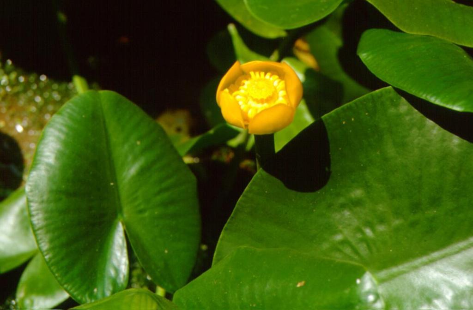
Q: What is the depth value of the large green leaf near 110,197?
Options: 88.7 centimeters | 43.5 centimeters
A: 43.5 centimeters
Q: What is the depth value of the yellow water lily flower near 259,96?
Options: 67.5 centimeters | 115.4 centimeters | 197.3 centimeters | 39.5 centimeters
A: 39.5 centimeters
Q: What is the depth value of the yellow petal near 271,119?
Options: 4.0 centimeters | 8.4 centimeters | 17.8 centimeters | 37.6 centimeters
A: 37.6 centimeters
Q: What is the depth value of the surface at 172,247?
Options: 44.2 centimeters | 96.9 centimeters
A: 44.2 centimeters
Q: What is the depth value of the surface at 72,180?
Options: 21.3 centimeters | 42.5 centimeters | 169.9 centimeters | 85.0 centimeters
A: 42.5 centimeters
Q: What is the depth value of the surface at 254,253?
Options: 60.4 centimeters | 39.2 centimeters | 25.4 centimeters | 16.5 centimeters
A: 39.2 centimeters
